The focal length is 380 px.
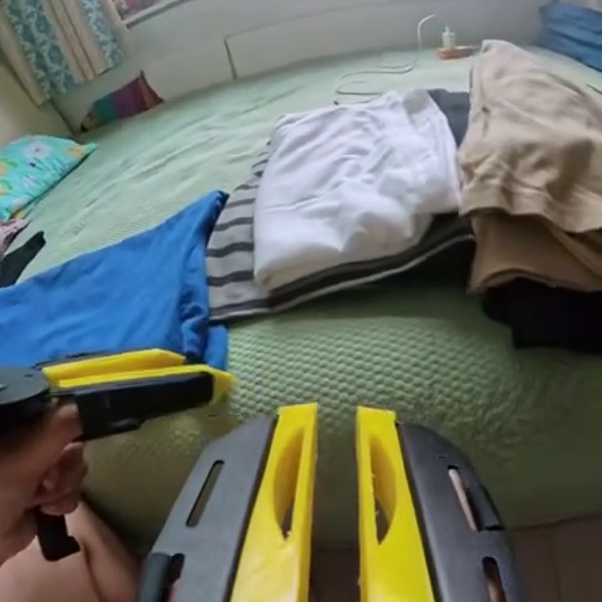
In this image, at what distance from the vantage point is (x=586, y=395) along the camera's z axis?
0.208 m

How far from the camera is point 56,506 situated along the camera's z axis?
0.575ft

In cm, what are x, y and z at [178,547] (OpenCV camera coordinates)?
(-2.7, 4.8, 6.5)

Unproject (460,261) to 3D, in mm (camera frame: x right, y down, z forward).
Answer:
(114, -34, 268)

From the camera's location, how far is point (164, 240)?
0.483 metres

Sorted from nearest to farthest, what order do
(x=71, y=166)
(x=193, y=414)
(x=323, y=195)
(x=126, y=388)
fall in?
(x=126, y=388) → (x=193, y=414) → (x=323, y=195) → (x=71, y=166)

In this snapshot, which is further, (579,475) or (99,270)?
(99,270)

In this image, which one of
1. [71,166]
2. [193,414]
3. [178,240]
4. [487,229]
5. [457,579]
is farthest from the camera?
[71,166]

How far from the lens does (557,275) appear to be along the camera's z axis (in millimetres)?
214

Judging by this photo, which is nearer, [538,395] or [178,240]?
[538,395]

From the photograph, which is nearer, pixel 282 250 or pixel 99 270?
pixel 282 250

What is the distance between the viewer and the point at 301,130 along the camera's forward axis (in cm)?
45.5

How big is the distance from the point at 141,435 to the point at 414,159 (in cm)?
32.5

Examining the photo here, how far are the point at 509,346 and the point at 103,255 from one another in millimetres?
522

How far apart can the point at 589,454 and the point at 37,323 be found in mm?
633

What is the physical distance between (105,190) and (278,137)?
53.2cm

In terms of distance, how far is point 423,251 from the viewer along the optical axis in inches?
10.70

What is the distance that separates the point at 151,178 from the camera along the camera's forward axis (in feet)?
2.406

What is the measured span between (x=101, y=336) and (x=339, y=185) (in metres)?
0.290

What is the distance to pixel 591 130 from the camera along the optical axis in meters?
0.244

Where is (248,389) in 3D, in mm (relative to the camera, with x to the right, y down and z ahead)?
(-40, 65, 281)

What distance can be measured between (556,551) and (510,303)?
0.497 m

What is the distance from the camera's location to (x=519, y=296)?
23.2cm
